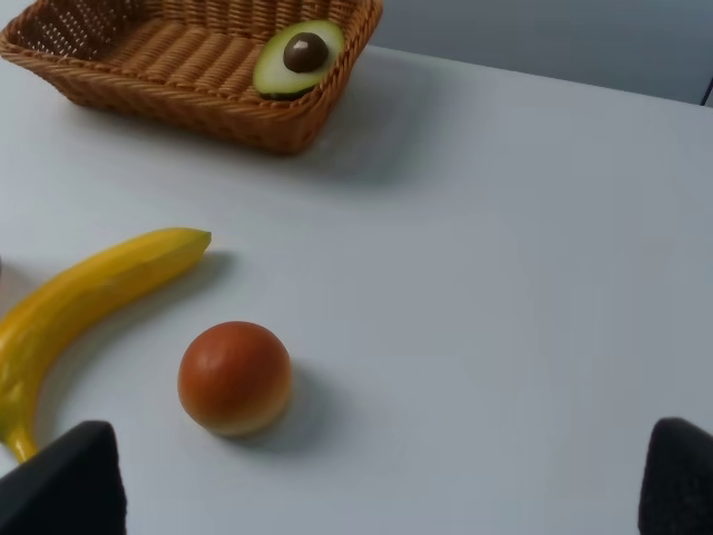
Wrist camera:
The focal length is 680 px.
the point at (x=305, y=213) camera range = 20.3 in
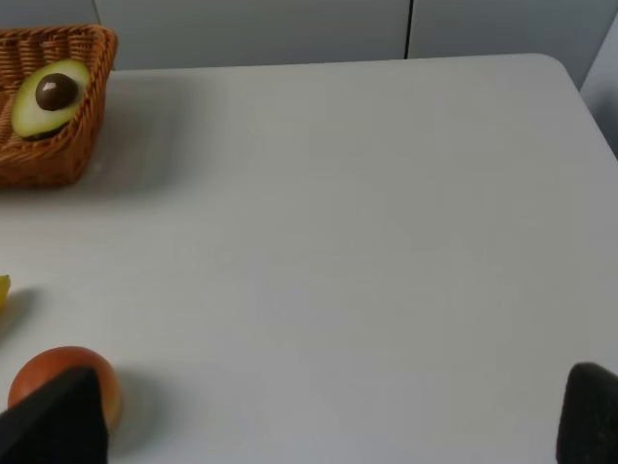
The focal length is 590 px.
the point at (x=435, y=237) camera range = 19.1 in
